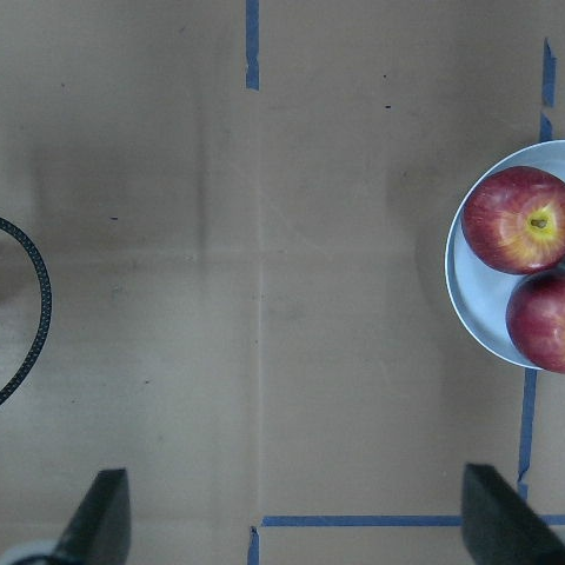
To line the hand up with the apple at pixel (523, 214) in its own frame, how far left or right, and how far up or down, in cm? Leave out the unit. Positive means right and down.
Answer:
[17.5, -8.5]
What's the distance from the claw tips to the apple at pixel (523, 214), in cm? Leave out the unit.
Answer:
29.8
